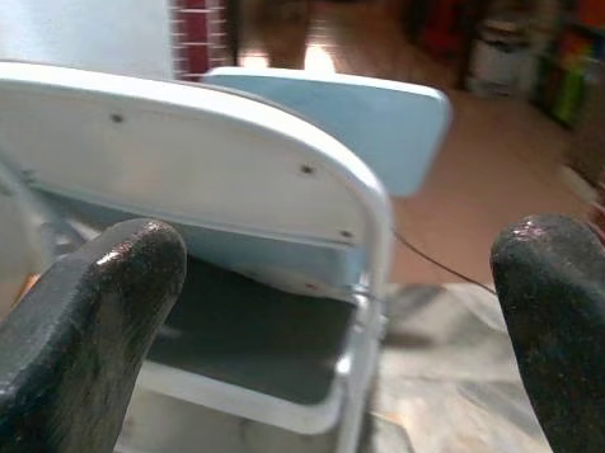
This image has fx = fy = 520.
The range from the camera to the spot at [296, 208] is 42.4cm.
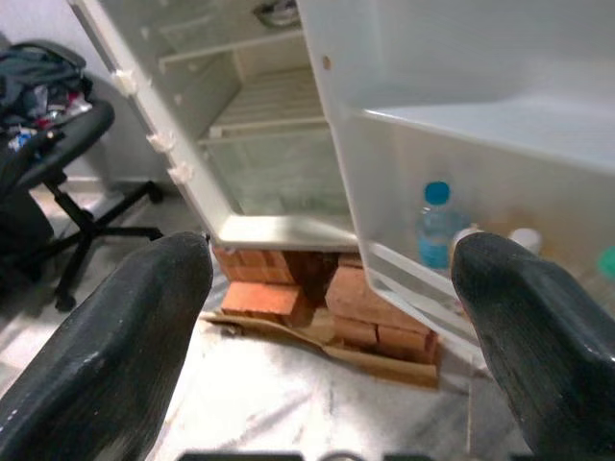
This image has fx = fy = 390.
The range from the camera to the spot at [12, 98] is 107.4cm.
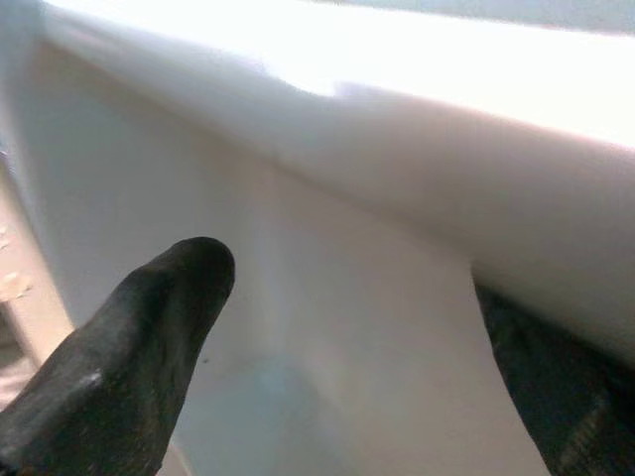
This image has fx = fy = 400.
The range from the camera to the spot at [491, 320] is 8.3cm.
